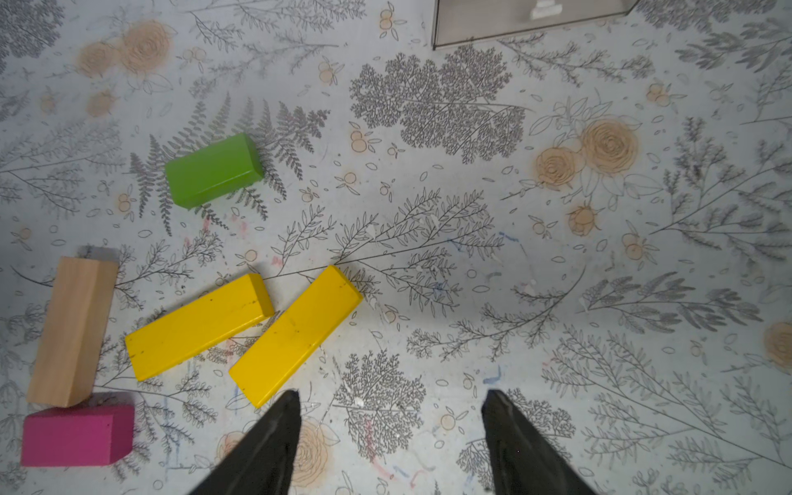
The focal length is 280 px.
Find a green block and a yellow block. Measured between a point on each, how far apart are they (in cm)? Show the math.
Green block: at (221, 169), depth ~ 19.6 cm
Yellow block: at (237, 306), depth ~ 18.5 cm
Gap in the image plane ~ 9.0 cm
Depth gap = 19.6 - 18.5 = 1.1 cm
Distance = sqrt(gap in the image plane**2 + depth gap**2) = sqrt(9.0**2 + 1.1**2) = 9.1 cm
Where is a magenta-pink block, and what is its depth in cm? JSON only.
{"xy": [83, 435], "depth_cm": 17.5}
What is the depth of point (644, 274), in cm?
18.7
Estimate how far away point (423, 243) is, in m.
0.196
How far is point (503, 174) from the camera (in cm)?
20.0
